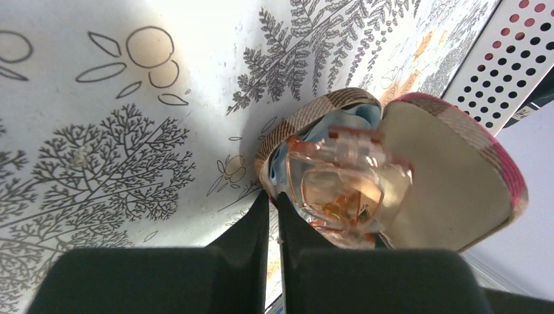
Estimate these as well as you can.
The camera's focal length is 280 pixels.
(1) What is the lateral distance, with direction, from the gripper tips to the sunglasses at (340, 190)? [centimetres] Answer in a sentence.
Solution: The side-to-side move that centers the gripper on the sunglasses at (340, 190) is 2.9 centimeters right.
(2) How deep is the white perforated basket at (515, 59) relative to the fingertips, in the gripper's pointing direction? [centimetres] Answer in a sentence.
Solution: The axial distance from the jaws to the white perforated basket at (515, 59) is 22.6 centimeters.
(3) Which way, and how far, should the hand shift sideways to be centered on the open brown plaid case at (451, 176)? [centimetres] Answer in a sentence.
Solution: Laterally, the open brown plaid case at (451, 176) lies away from the gripper tips by 7.5 centimeters right.
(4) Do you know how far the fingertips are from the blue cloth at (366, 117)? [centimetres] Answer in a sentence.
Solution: Right now, the blue cloth at (366, 117) is 6.1 centimeters from the gripper tips.
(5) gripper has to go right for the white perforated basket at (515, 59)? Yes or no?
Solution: yes
